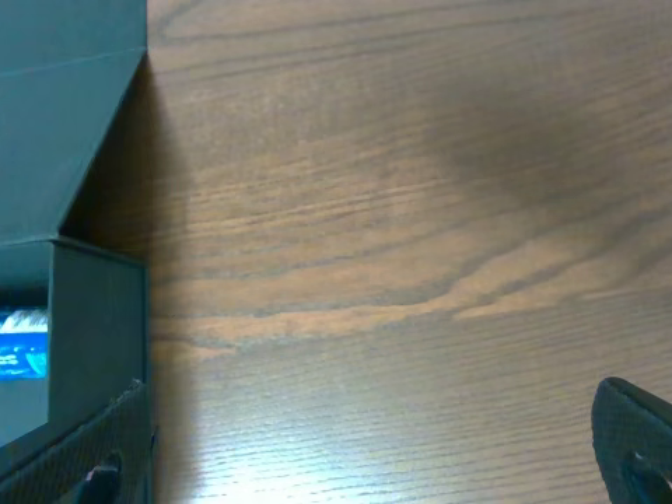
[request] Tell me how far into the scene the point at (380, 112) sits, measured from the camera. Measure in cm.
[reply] 30.9
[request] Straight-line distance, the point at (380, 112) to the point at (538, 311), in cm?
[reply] 16.6
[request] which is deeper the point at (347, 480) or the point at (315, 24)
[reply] point at (315, 24)
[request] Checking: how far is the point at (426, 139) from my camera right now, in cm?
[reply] 29.9
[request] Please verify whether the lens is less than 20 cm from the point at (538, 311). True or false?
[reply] False
